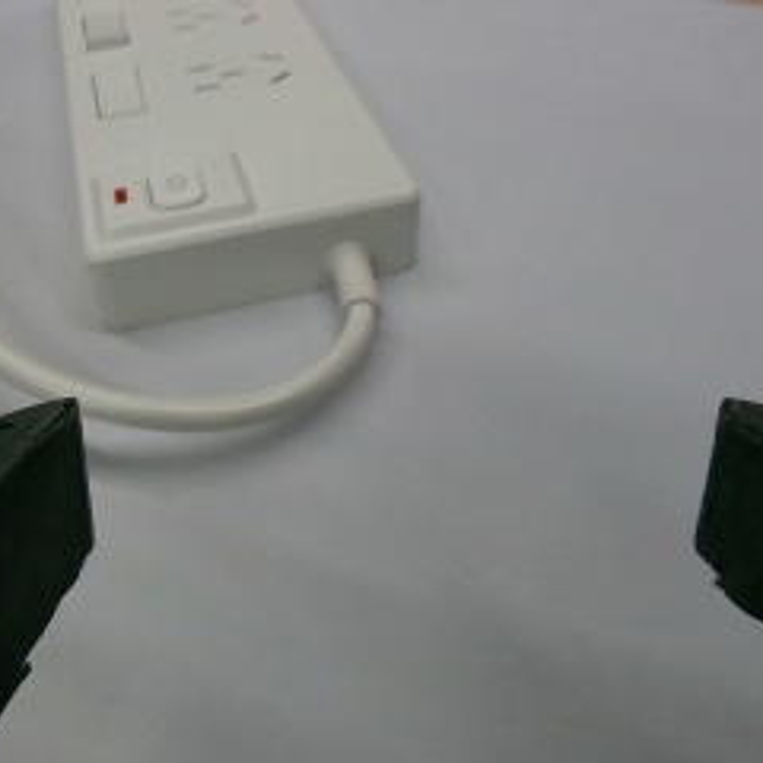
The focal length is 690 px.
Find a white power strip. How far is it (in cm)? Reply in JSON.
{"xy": [243, 173], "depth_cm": 18.2}
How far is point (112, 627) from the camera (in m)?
0.131
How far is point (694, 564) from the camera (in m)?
0.138
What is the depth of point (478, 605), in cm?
13.3
